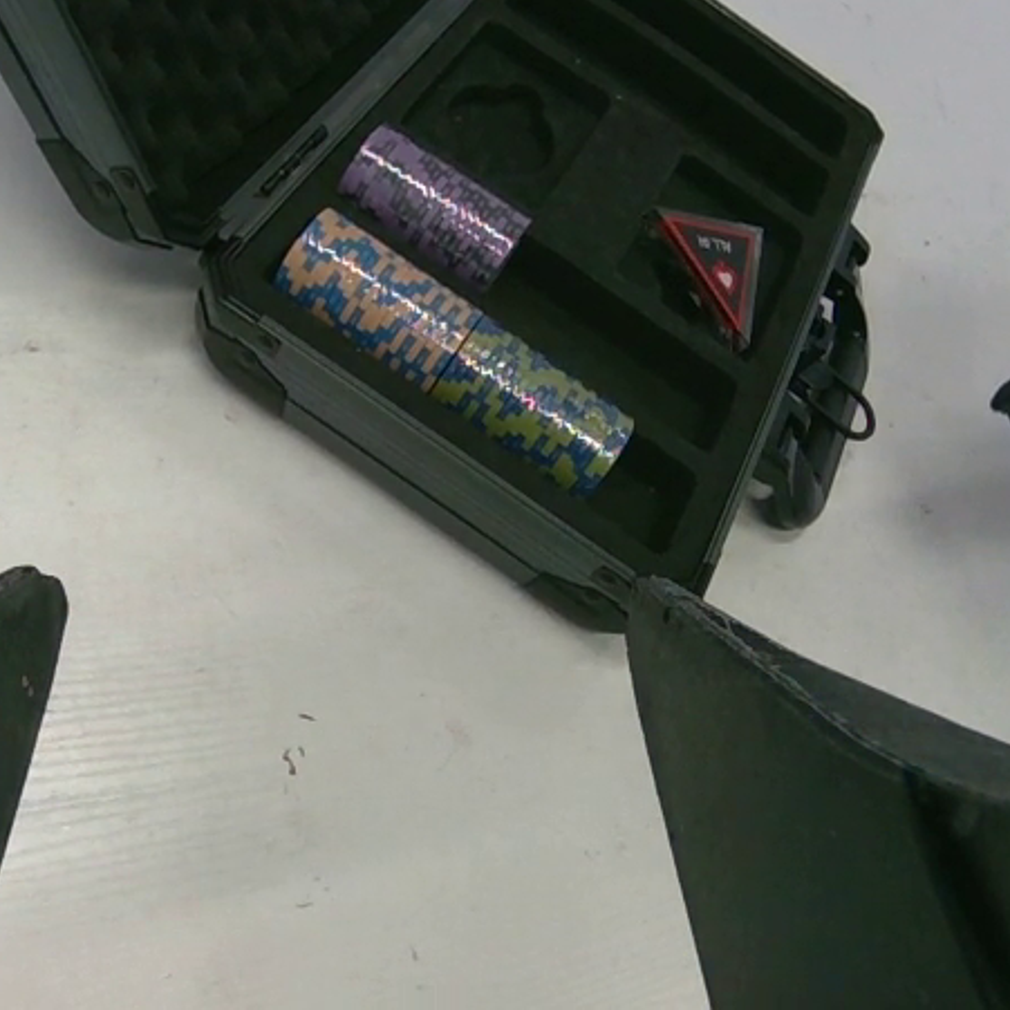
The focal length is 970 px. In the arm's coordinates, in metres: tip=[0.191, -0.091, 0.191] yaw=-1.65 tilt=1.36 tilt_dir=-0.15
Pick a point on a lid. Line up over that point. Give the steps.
Lid: pixel (198, 36)
Spot straight below the gripper: (172, 784)
Error right in the picture ≈ -0.028 m (as if seen from straight overhead; perspective puts the point's pixel right of the landing spot)
Error up in the picture ≈ 0.234 m
Picture right, in the arm's axes = (cos(yaw), sin(yaw)) = (cos(-1.65), sin(-1.65)) = (-0.079, -0.997)
Picture up, in the arm's axes = (-sin(yaw), cos(yaw)) = (0.997, -0.079)
Move = error right * picture right + error up * picture up = -0.028 * (-0.079, -0.997) + 0.234 * (0.997, -0.079) = (0.236, 0.009) m
New position = tip + move = (0.191, -0.091) + (0.236, 0.009) = (0.427, -0.082) m
Length of the move = sqrt(0.236^2 + 0.009^2) = 0.236 m
Already lined up (within 0.02 m)? 0.236 >= 0.02, so no
